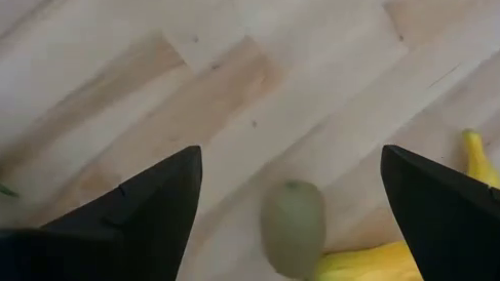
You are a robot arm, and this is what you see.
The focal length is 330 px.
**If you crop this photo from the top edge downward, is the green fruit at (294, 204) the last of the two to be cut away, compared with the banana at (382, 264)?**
no

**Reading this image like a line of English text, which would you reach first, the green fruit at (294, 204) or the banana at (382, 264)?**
the green fruit

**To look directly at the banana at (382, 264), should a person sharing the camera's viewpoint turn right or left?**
right

